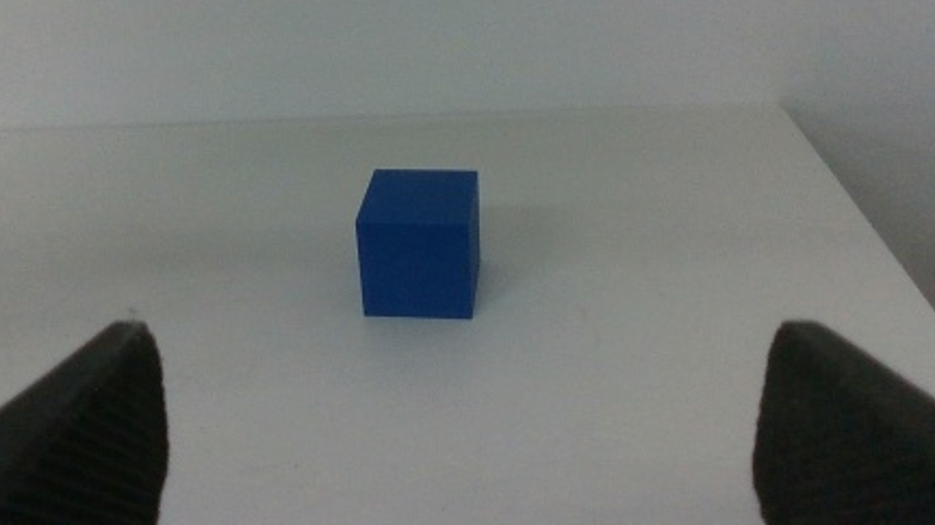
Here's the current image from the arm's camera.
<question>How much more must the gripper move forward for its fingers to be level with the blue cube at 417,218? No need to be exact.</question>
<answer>29 centimeters.</answer>
